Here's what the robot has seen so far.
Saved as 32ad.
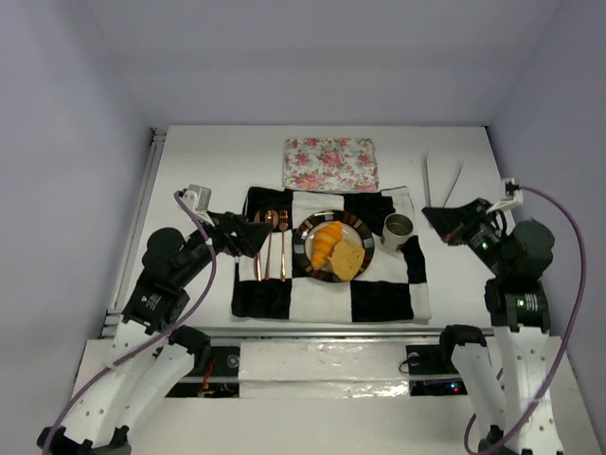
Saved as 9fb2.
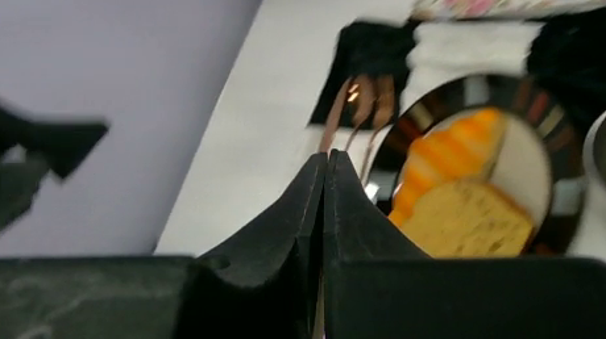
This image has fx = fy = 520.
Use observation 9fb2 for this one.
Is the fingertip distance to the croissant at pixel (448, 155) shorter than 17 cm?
no
